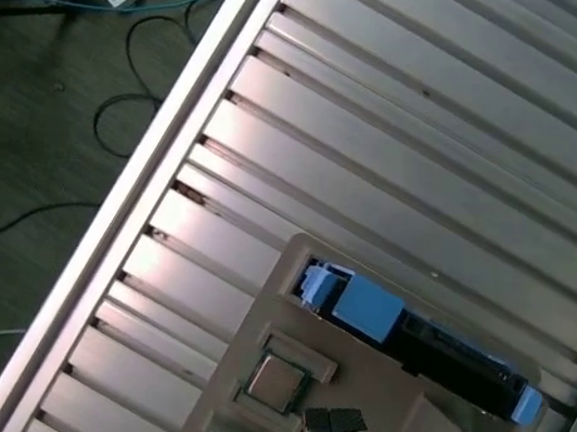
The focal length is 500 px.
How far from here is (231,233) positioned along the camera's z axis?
380mm

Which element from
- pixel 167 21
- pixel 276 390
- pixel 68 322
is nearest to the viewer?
pixel 276 390

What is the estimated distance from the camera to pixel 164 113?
38.6cm

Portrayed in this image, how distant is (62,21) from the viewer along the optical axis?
125.2 cm

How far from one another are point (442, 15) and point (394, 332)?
0.28 metres

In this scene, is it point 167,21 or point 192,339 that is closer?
point 192,339

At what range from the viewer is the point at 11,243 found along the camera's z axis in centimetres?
121.1

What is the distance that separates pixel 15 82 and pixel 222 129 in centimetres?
108.4

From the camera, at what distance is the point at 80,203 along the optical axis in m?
1.22

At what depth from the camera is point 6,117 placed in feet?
4.04

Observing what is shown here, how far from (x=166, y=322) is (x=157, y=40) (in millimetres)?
1048

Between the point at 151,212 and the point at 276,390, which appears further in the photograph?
the point at 151,212

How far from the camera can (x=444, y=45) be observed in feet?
1.30

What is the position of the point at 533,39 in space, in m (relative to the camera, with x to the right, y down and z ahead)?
(0.194, -0.140, 0.394)

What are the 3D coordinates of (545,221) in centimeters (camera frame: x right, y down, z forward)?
(20.0, 0.4, 38.2)

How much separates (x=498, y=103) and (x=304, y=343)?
240mm

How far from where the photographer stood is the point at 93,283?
374 mm

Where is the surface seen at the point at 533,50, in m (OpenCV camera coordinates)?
(0.194, -0.131, 0.394)

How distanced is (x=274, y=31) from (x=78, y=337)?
0.28 meters

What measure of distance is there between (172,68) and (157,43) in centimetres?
7.3

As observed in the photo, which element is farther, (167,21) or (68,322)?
(167,21)

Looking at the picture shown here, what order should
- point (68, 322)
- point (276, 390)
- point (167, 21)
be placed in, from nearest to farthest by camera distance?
point (276, 390), point (68, 322), point (167, 21)

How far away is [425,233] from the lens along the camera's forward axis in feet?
1.25
